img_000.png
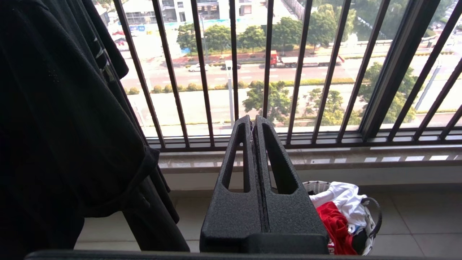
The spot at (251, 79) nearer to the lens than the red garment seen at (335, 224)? no
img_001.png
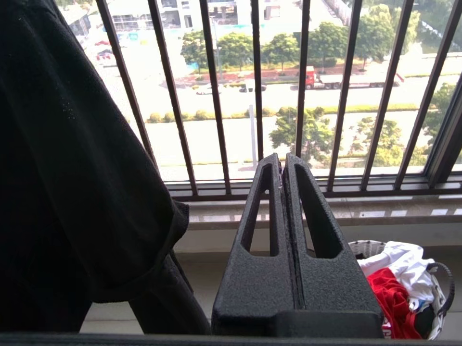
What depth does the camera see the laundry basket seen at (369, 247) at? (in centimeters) approx. 95.4 cm
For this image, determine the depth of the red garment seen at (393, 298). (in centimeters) approx. 74.8 cm
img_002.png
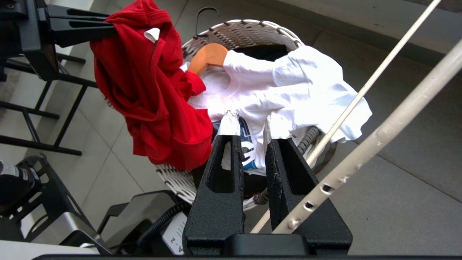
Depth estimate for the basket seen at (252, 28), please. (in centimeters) approx. 41.6 cm
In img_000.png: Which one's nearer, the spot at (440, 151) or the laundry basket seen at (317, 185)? the laundry basket seen at (317, 185)
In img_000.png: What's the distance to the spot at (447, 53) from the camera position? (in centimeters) approx. 89.0 cm
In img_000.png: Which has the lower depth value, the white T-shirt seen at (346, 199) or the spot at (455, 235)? the white T-shirt seen at (346, 199)
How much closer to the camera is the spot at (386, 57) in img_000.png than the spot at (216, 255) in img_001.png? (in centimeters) 38.0 cm
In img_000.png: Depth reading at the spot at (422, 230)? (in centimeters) approx. 112.0 cm
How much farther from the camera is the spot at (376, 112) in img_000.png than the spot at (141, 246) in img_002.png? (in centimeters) 46.9 cm
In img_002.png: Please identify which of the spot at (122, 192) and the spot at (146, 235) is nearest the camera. the spot at (146, 235)
